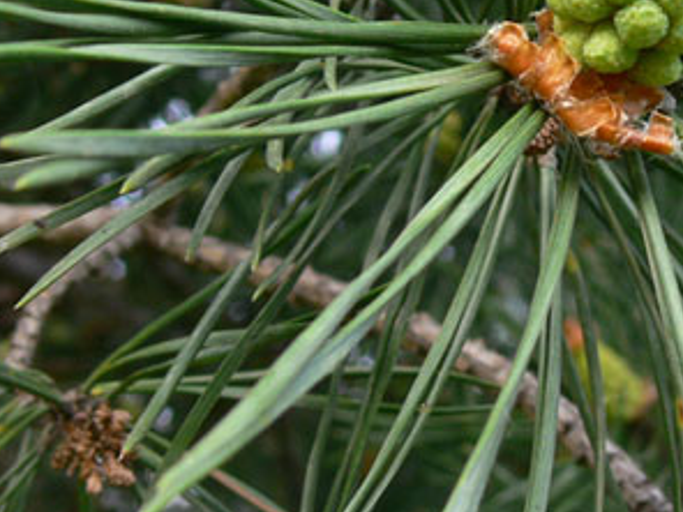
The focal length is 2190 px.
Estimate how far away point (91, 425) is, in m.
0.200
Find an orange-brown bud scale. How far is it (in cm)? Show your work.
Pixel: (582, 91)
Edge pixels: (488, 33), (677, 148)
Apparent span = √((677 − 488)² + (148 − 33)²) = 221 px
Physical span ≈ 1.7 cm
Depth = focal length × physical span / apparent span = 2190 × 1.7 / 221 = 16.8 cm
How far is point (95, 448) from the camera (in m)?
0.198
